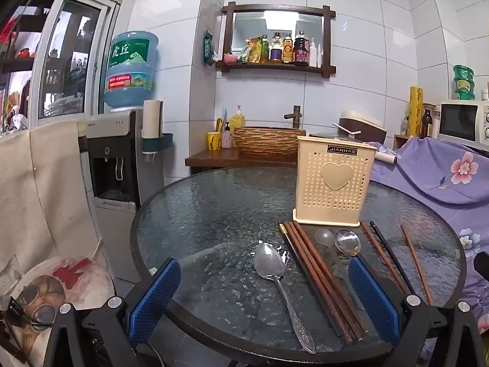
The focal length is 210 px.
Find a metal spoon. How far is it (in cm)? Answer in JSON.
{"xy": [268, 264], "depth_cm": 24.7}
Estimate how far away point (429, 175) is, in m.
0.768
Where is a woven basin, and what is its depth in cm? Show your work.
Pixel: (257, 141)
Edge pixels: (269, 156), (270, 127)
Size in pixels = √((270 - 269)² + (156 - 127)²) = 29 px
Real size ≈ 13.5 cm
Depth = focal length × real size / size in pixels = 210 × 13.5 / 29 = 97.8 cm
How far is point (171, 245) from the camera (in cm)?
29.5
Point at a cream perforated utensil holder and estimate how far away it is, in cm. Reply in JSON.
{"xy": [334, 169], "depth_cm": 34.0}
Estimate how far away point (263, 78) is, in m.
1.208
